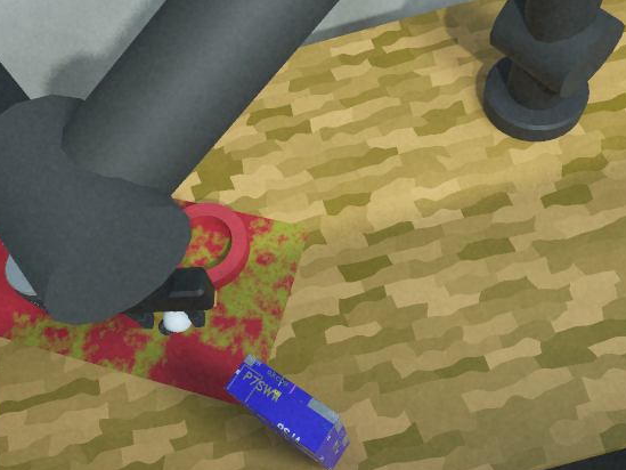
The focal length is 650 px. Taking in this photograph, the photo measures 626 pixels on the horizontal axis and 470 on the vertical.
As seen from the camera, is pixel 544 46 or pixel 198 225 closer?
pixel 544 46

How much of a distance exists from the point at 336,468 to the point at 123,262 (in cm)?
42.4

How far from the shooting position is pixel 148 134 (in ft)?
1.18

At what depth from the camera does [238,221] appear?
813 mm

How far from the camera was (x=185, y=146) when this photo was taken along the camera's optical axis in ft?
1.22

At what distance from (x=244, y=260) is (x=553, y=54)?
42.7 cm

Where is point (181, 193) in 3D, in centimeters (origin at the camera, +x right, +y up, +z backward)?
(-17.7, 5.6, -86.8)

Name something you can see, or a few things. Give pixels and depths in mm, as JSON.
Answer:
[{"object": "bulb", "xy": [173, 323], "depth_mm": 590}, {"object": "box", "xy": [290, 412], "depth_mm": 554}]

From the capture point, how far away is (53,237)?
1.130 feet

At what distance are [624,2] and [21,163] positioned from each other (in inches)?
34.50

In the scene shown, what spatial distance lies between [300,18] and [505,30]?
1.510 feet

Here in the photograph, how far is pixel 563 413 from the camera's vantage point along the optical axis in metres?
0.71

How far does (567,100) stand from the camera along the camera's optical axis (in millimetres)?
828

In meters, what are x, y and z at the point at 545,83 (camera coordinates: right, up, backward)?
(0.267, 0.174, -0.751)

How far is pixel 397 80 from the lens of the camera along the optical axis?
2.985 feet

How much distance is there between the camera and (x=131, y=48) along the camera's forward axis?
36.6 centimetres
